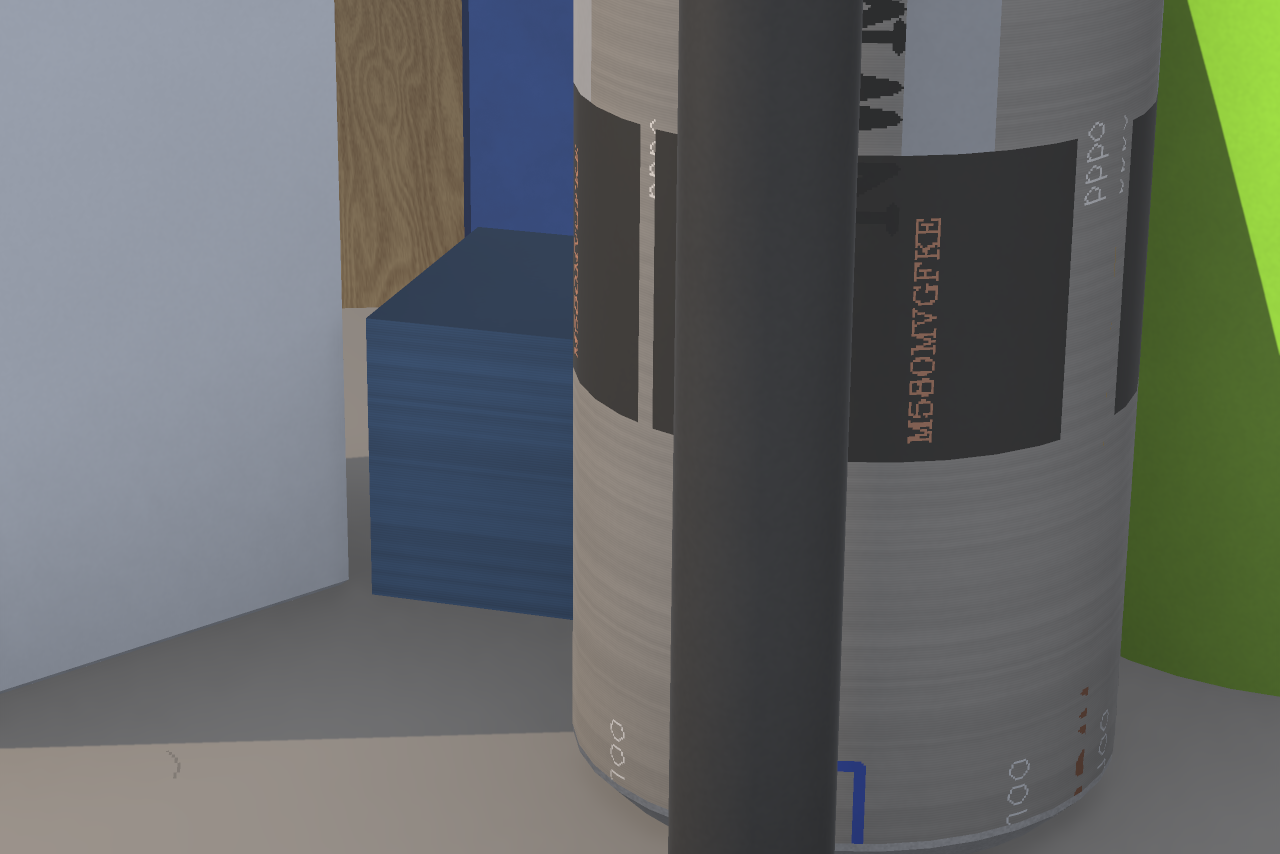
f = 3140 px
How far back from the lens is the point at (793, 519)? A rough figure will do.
~31 centimeters.

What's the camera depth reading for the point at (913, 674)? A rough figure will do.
~35 centimeters.

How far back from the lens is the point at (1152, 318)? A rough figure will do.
~40 centimeters.

